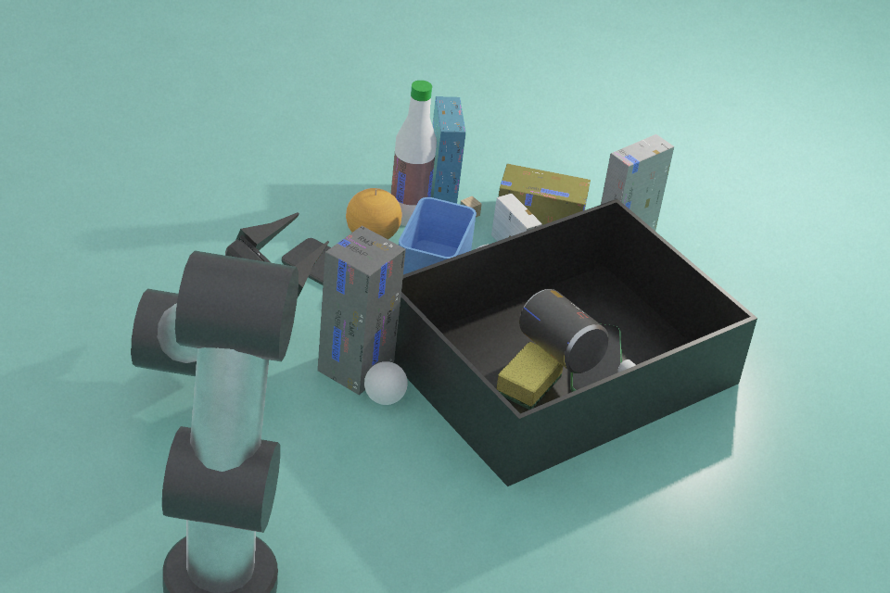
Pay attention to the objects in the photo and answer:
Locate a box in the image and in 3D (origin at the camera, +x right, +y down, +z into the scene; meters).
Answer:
[448,147], at (0.005, -0.218, 2.471)

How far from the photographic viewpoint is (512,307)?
2411mm

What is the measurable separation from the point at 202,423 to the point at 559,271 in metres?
0.80

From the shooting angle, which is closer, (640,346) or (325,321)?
(325,321)

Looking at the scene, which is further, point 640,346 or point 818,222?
point 818,222

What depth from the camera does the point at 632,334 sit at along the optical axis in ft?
7.84

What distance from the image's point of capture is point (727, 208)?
2.65 metres

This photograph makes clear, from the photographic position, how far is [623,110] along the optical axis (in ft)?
9.33

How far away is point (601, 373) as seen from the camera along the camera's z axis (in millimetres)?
2307

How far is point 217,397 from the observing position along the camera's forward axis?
1.78m

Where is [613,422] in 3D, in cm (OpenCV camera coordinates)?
(21.9, 16.4, 219.9)

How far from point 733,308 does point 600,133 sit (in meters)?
0.59

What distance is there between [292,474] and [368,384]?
0.546ft

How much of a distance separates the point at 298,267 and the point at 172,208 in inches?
14.22

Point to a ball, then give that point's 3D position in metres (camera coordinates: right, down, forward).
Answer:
(386, 383), at (-0.077, 0.113, 2.197)

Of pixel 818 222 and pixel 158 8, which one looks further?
pixel 158 8

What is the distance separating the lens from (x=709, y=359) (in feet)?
7.38

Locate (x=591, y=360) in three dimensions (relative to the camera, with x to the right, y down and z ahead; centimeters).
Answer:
(19.4, 8.6, 224.7)

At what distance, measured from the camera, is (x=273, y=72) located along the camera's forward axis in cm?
282.8
